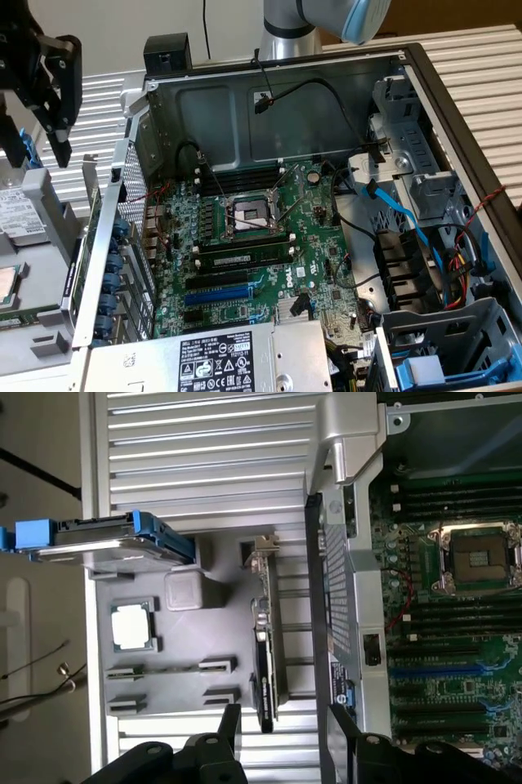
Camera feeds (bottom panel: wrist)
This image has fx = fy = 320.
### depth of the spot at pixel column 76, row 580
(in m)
1.292

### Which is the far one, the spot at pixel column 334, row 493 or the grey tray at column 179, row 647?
grey tray at column 179, row 647

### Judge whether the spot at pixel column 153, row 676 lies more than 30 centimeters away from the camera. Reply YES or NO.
YES

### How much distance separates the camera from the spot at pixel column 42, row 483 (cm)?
132.4

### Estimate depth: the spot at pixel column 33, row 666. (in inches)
51.0

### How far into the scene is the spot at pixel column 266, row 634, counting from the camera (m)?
0.289

